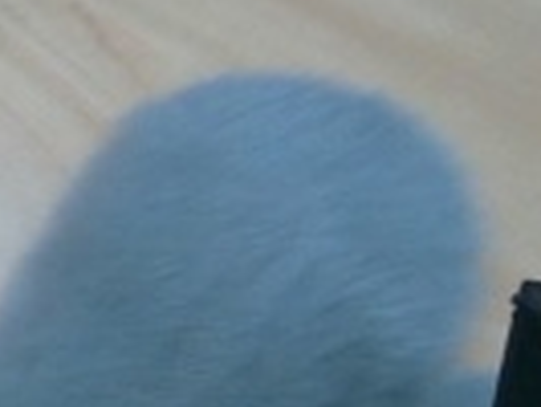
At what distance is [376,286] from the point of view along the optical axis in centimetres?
19.3

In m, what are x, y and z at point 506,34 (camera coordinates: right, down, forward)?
(0.058, -0.043, 0.257)

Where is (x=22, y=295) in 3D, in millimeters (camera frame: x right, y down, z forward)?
(-52, 19, 181)

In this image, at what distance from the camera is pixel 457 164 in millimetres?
224

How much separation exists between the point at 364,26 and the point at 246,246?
0.273ft

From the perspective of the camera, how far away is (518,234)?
21.5 cm

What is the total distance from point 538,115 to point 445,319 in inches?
2.73

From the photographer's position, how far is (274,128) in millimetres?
219

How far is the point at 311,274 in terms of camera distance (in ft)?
0.630

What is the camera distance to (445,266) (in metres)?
0.203

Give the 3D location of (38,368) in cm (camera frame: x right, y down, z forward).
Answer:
(-4.6, 3.3, 17.0)

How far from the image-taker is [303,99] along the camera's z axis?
0.227 meters

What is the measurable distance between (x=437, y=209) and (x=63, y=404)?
9.6 centimetres

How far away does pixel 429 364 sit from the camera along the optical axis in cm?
18.5

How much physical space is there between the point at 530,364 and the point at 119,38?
16.4cm

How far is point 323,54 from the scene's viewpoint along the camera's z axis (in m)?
0.242
